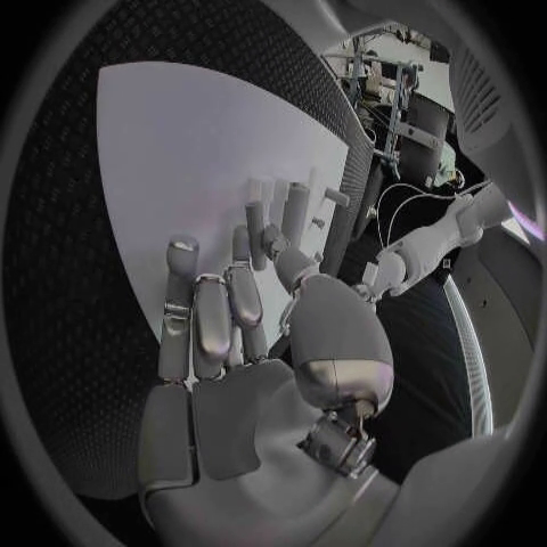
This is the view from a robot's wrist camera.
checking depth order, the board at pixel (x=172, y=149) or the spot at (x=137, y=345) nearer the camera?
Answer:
The board at pixel (x=172, y=149)
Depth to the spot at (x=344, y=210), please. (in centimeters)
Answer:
43.0cm
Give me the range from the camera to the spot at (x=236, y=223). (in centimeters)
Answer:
13.8cm
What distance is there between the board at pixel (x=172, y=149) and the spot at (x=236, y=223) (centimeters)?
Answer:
7.6cm
